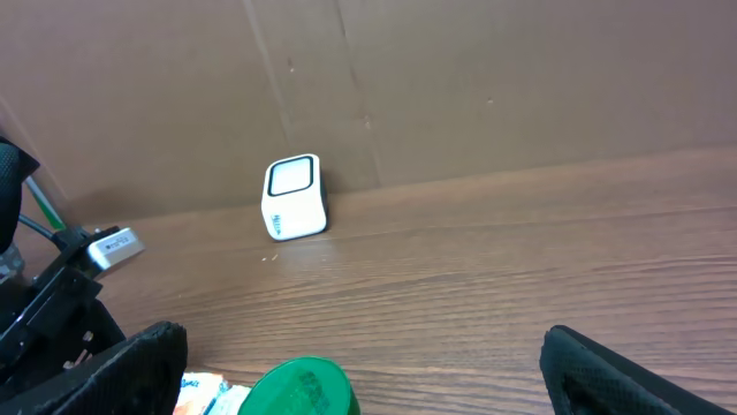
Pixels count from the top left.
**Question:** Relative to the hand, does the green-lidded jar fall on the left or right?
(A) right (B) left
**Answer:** (B)

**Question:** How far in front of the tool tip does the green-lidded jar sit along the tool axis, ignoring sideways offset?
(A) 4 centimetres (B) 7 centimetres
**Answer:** (B)

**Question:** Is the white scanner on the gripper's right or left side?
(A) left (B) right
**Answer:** (A)

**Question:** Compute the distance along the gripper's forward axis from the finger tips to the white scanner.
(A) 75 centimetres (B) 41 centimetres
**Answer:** (B)

